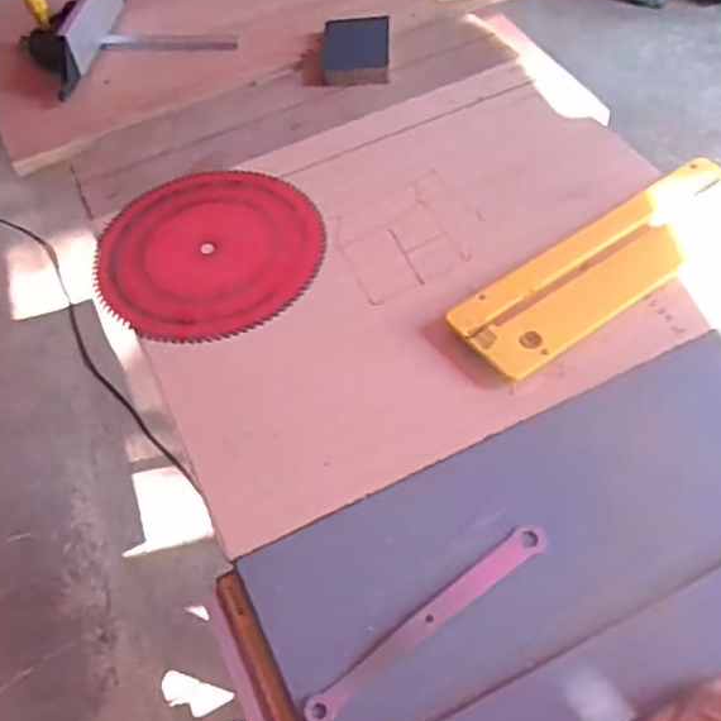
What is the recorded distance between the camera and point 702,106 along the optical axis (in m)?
2.300

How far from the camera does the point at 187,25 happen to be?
1.100m

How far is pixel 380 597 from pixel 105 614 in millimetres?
1044

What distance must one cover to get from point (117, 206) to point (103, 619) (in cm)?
89.9

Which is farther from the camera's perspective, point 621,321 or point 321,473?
point 621,321

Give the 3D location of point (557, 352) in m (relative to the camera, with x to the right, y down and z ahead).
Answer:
(0.174, -0.007, 0.692)

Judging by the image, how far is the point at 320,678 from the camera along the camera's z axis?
0.545m

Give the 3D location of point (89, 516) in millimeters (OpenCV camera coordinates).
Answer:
(-553, 318, 1566)

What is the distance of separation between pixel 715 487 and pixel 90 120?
820 millimetres

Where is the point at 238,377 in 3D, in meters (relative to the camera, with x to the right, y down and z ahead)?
(-0.111, 0.015, 0.701)

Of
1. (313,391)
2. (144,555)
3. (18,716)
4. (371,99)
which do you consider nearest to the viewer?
(313,391)

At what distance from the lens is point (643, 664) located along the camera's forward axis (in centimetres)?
55.2

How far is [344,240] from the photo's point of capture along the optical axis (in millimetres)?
802

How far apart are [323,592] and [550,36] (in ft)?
7.568

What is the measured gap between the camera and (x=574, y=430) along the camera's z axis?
65.0cm

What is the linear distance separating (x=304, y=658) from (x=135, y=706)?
3.113 feet

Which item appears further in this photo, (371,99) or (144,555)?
(144,555)

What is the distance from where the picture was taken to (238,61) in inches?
40.78

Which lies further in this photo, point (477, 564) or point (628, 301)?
point (628, 301)

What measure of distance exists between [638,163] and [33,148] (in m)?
0.705

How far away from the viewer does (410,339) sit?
72.4 centimetres

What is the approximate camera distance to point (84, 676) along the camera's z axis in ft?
4.484

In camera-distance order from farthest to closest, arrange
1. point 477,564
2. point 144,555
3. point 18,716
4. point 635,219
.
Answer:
point 144,555, point 18,716, point 635,219, point 477,564
